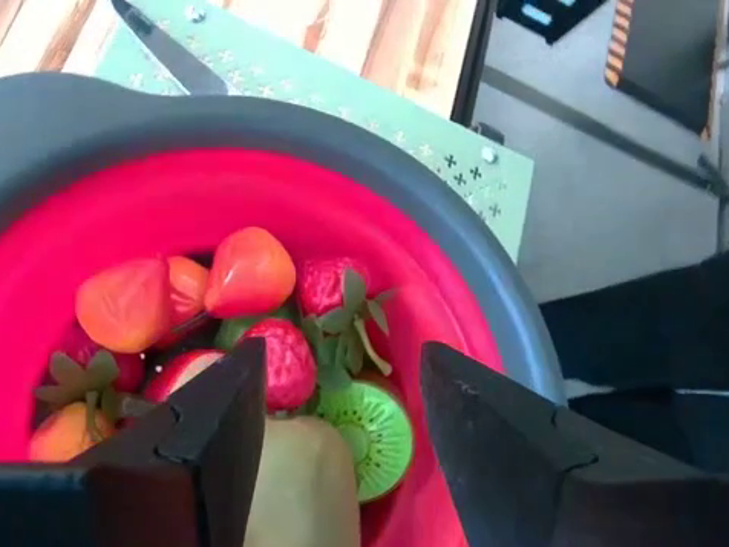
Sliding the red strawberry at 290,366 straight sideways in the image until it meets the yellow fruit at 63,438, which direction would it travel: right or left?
Left

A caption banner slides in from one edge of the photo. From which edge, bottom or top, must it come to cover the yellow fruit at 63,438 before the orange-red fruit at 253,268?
Bottom

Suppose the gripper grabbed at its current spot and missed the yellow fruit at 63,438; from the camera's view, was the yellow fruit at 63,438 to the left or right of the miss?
Left

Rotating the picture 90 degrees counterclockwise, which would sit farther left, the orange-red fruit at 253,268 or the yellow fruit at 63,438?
The orange-red fruit

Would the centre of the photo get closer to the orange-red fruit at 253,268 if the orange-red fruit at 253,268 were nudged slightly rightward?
Yes

